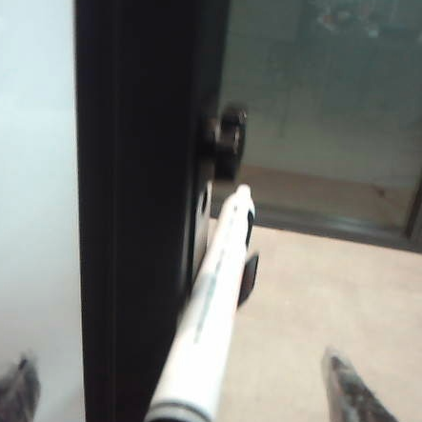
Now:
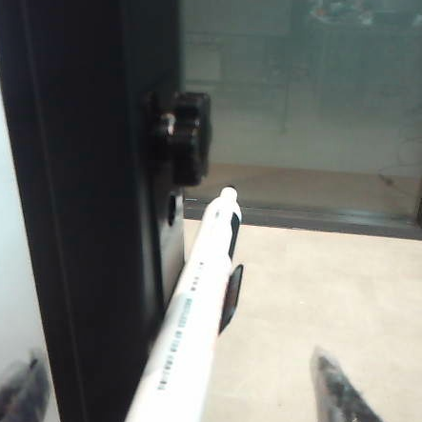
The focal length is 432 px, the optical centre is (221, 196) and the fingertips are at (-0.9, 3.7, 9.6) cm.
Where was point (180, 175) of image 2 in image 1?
[219, 173]
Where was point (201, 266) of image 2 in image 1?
[222, 252]
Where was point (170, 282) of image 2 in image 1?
[197, 264]
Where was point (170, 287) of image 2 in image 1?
[196, 268]
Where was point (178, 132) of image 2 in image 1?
[223, 140]
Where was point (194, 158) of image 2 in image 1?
[234, 160]
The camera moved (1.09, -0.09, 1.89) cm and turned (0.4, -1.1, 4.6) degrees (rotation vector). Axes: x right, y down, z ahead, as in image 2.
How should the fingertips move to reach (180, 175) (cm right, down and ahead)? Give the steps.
In image 1: (219, 173)
Lens distortion: small
Corrected for the turn = (219, 173) rotated by (-0.4, 1.1, -4.6) degrees = (226, 176)
Shift in x = 226 - 180 = 46 px
Pixels from centre = 226 - 221 = 5 px
Depth = (focal length * move right - pixels from centre * move ahead) / shift = (432 * 1.09 - 5 * 1.89) / 46 = (470.88 - 9.45) / 46 = 461.43 / 46 = 10.0 cm
Right of the camera = (x - centre x) * depth / focal length = (180 - 221) * 10.0 / 432 = -0.9 cm
Down from the camera = (y - centre y) * depth / focal length = (175 - 196) * 10.0 / 432 = -0.5 cm
From the fingertips = (right, down, depth) - fingertips = (-0.9, -0.5, 10.0) - (-0.9, 3.7, 9.6) = (0.0, -4.2, 0.4) cm
Would the fingertips close on that exact spot? no
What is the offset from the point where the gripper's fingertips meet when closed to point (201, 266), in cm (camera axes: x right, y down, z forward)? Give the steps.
In image 1: (222, 252)
Lens distortion: small
Corrected for the turn = (222, 252) rotated by (-0.4, 1.1, -4.6) degrees = (235, 254)
Shift in x = 235 - 201 = 34 px
Pixels from centre = 235 - 221 = 14 px
Depth = (focal length * move right - pixels from centre * move ahead) / shift = (432 * 1.09 - 14 * 1.89) / 34 = (470.88 - 26.46) / 34 = 444.42 / 34 = 13.1 cm
Right of the camera = (x - centre x) * depth / focal length = (201 - 221) * 13.1 / 432 = -0.6 cm
Down from the camera = (y - centre y) * depth / focal length = (266 - 196) * 13.1 / 432 = 2.1 cm
From the fingertips = (right, down, depth) - fingertips = (-0.6, 2.1, 13.1) - (-0.9, 3.7, 9.6) = (0.3, -1.6, 3.5) cm
Would the fingertips close on that exact spot? no
